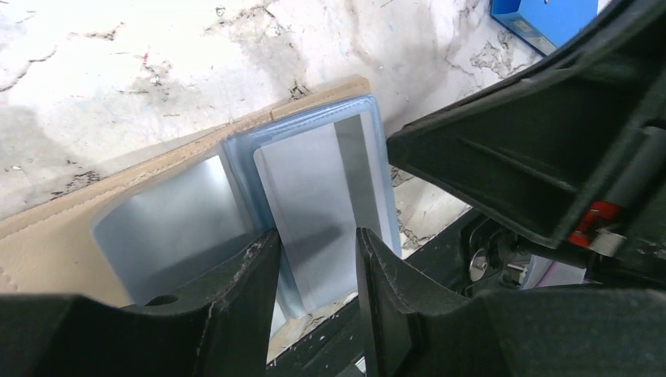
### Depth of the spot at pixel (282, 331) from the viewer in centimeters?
17.5

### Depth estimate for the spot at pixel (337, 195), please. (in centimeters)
15.5

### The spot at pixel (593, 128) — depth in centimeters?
11.1

